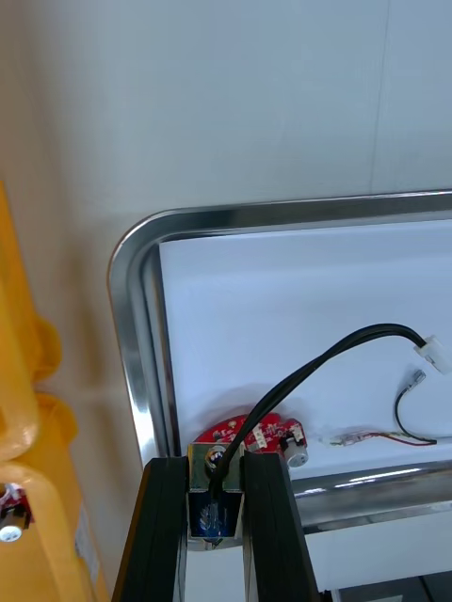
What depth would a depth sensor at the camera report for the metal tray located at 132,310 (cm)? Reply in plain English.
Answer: Roughly 19.9 centimeters from the viewpoint.
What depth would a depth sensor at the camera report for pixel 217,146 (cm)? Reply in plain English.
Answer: Roughly 20.3 centimeters from the viewpoint.
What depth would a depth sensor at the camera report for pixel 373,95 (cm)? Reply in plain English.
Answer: Roughly 20.3 centimeters from the viewpoint.
